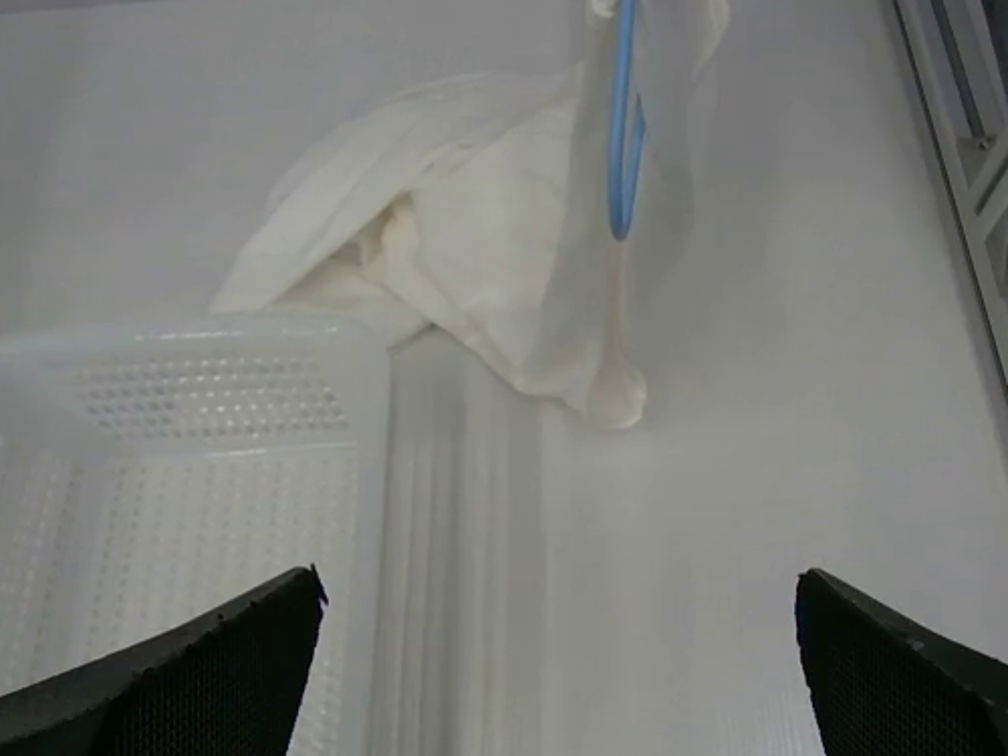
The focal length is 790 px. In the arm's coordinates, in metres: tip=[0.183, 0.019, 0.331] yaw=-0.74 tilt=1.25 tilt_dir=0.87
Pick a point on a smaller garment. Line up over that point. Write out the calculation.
Smaller garment: at (446, 208)
Going straight down, the gripper lands at: (609, 717)
Offset right in the picture ≈ -0.096 m
Offset up in the picture ≈ 0.300 m
Picture right, in the arm's axes = (cos(yaw), sin(yaw)) = (cos(-0.74), sin(-0.74)) = (0.738, -0.674)
Picture up, in the arm's axes = (-sin(yaw), cos(yaw)) = (0.674, 0.738)
Move = offset right · picture right + offset up · picture up = -0.096 · (0.738, -0.674) + 0.300 · (0.674, 0.738) = (0.131, 0.286) m
New position = tip + move = (0.183, 0.019) + (0.131, 0.286) = (0.314, 0.305) m
Length of the move = √(0.131² + 0.286²) = 0.315 m
Lined up before the move (within 0.02 m)? 0.315 ≥ 0.02, so no
